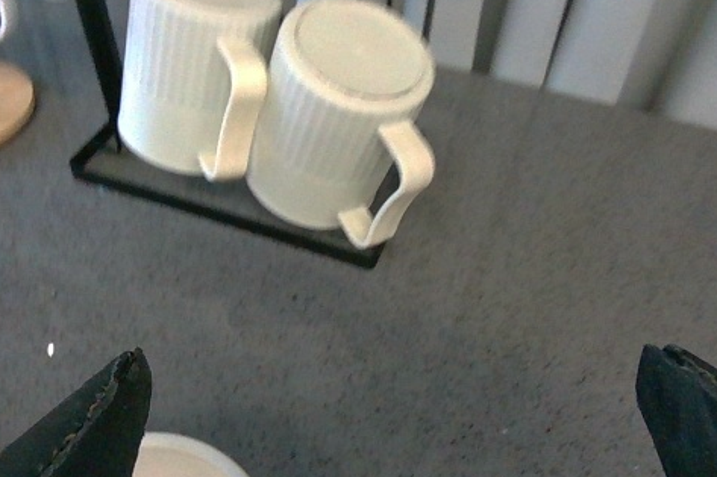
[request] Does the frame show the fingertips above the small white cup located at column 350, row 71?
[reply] No
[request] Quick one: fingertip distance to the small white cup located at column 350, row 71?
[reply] Approx. 19.9 cm
